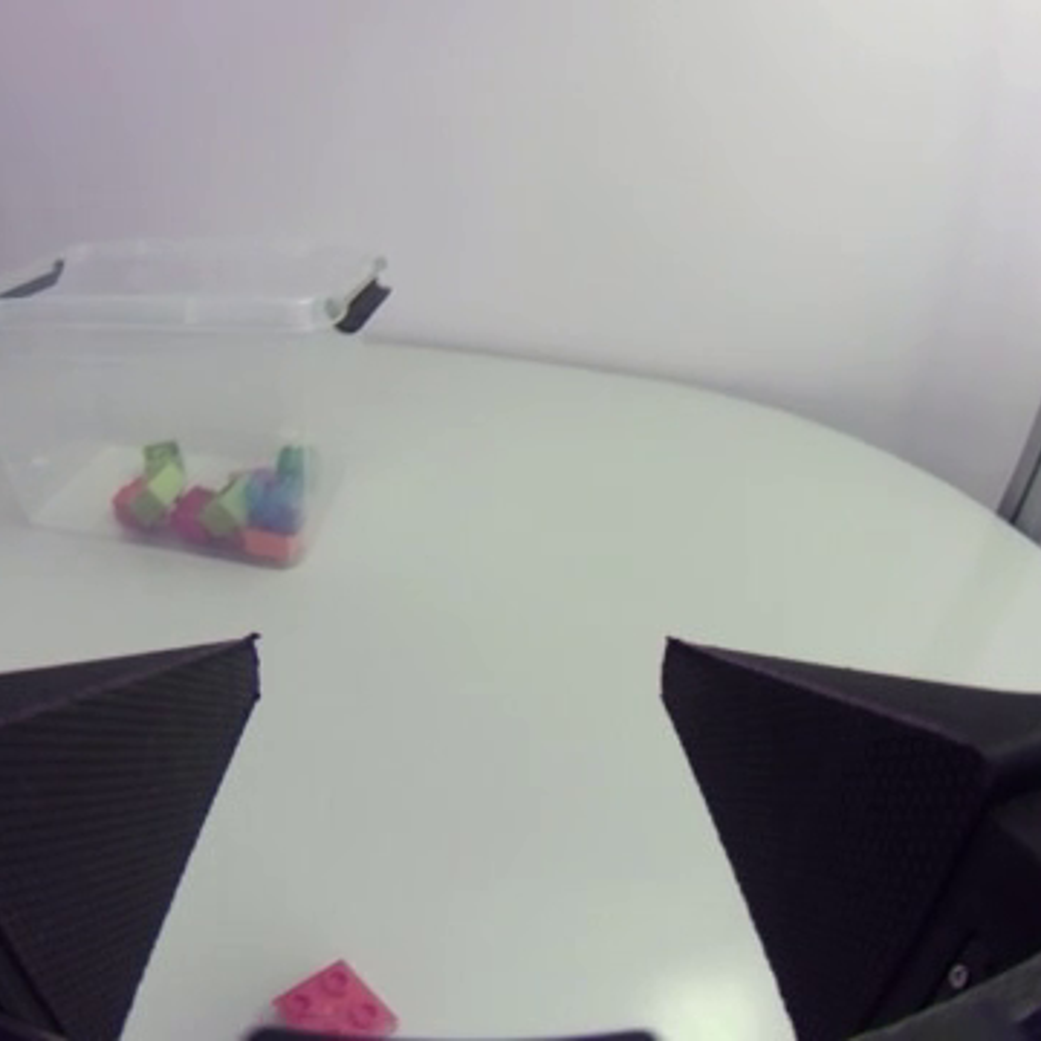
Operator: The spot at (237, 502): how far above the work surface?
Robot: The spot at (237, 502) is 50 mm above the work surface.
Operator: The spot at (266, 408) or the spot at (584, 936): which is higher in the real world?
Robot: The one that's higher is the spot at (266, 408).
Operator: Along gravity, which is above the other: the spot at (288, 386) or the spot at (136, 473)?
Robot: Of the spot at (288, 386) and the spot at (136, 473), the spot at (288, 386) is higher.
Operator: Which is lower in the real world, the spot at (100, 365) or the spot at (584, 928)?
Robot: Of the spot at (100, 365) and the spot at (584, 928), the spot at (584, 928) is lower.
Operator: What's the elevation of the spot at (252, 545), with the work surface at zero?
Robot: Relative to the work surface, the height of the spot at (252, 545) is 16 mm.
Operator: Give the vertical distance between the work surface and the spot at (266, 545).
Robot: Relative to the work surface, the height of the spot at (266, 545) is 18 mm.
